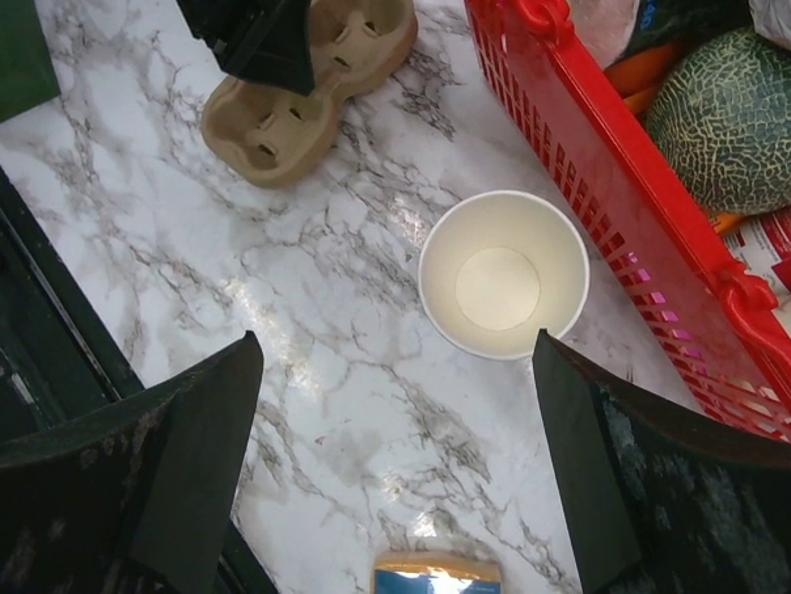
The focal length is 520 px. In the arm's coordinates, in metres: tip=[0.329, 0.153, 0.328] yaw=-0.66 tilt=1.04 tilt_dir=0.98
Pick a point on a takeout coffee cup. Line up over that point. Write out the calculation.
Takeout coffee cup: at (506, 258)
Where the gripper would land: (452, 361)
Offset right in the image ≈ 0.045 m
Offset up in the image ≈ 0.071 m
Image right, in the arm's axes = (cos(yaw), sin(yaw)) = (cos(-0.66), sin(-0.66)) = (0.790, -0.613)
Image up, in the arm's axes = (-sin(yaw), cos(yaw)) = (0.613, 0.790)
Move = offset right · image right + offset up · image up = 0.045 · (0.790, -0.613) + 0.071 · (0.613, 0.790) = (0.079, 0.029) m
Goal = tip + move = (0.329, 0.153) + (0.079, 0.029) = (0.408, 0.182) m
Length of the move = √(0.079² + 0.029²) = 0.084 m
Lined up before moving (within 0.02 m)? 0.084 ≥ 0.02, so no
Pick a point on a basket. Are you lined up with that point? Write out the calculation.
Basket: at (511, 4)
Where the gripper would land: (452, 361)
Offset right in the image ≈ 0.045 m
Offset up in the image ≈ 0.168 m
Image right, in the arm's axes = (cos(yaw), sin(yaw)) = (cos(-0.66), sin(-0.66)) = (0.790, -0.613)
Image up, in the arm's axes = (-sin(yaw), cos(yaw)) = (0.613, 0.790)
Move = offset right · image right + offset up · image up = 0.045 · (0.790, -0.613) + 0.168 · (0.613, 0.790) = (0.139, 0.105) m
Goal = tip + move = (0.329, 0.153) + (0.139, 0.105) = (0.468, 0.258) m
Length of the move = √(0.139² + 0.105²) = 0.174 m
Lined up (within 0.02 m)? 0.174 ≥ 0.02, so no
